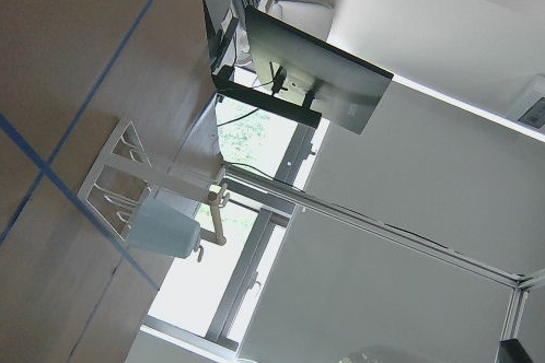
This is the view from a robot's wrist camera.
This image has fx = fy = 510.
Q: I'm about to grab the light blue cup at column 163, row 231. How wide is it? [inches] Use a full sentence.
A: The light blue cup at column 163, row 231 is roughly 3.6 inches across.
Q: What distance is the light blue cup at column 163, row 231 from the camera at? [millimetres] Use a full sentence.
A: The z-distance from the camera to the light blue cup at column 163, row 231 is 693 millimetres.
